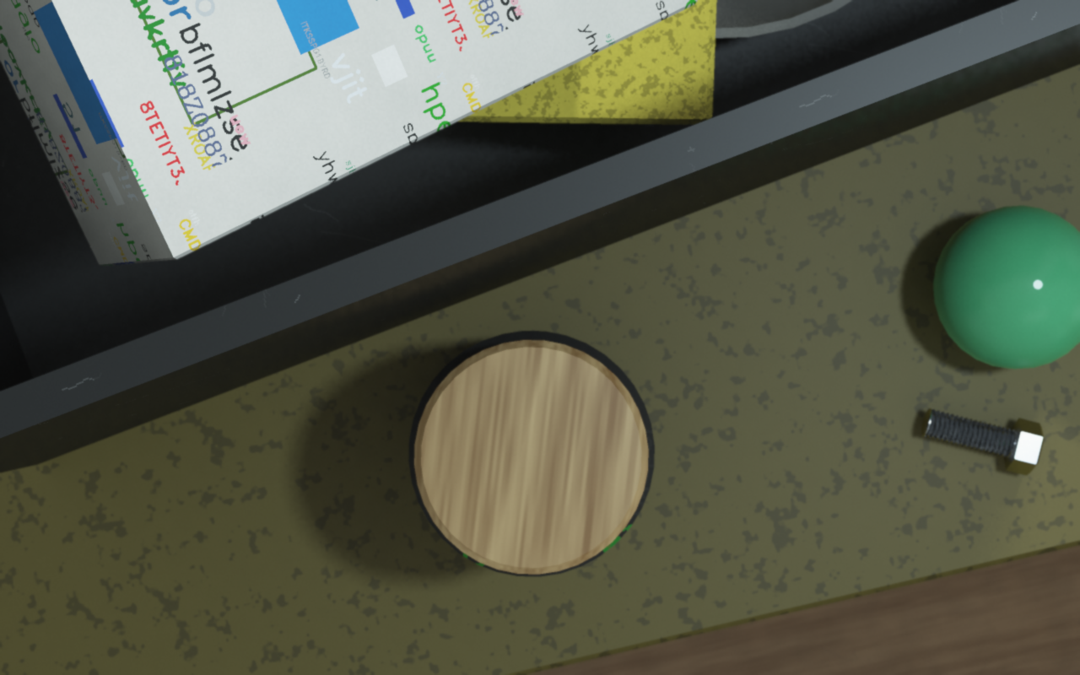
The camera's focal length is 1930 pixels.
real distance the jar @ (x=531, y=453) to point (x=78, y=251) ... 19.7 cm
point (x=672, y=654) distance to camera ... 155.9 cm
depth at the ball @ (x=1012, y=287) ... 59.6 cm
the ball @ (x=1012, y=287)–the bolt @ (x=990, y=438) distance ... 6.3 cm
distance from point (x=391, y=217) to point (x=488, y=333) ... 5.1 cm
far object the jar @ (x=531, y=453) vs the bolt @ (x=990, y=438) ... The bolt
